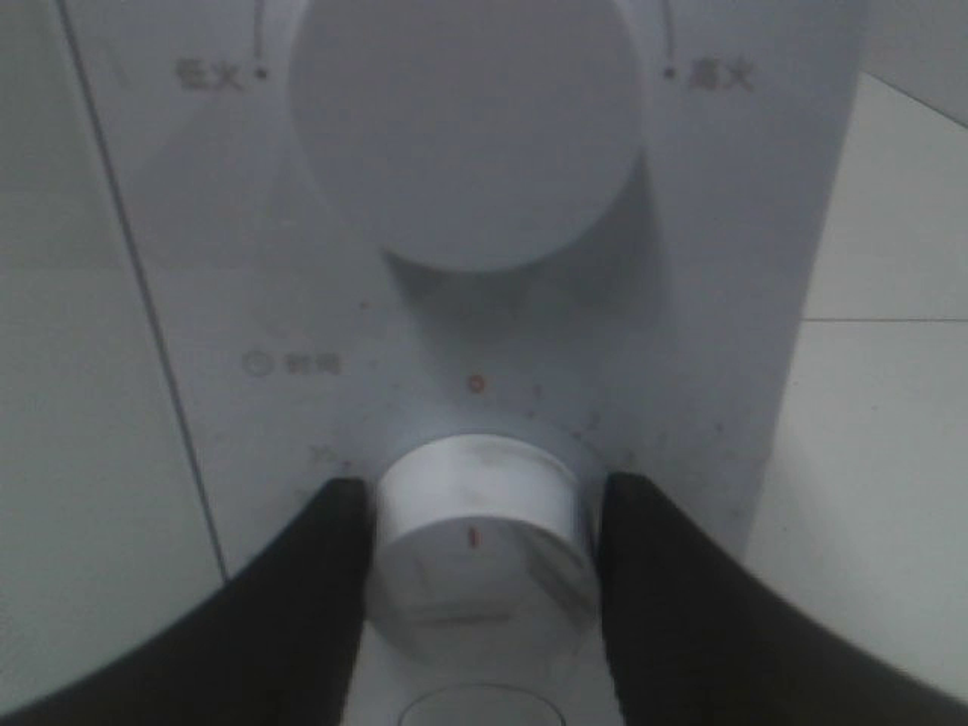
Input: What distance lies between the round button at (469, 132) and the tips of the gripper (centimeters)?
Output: About 6.7 cm
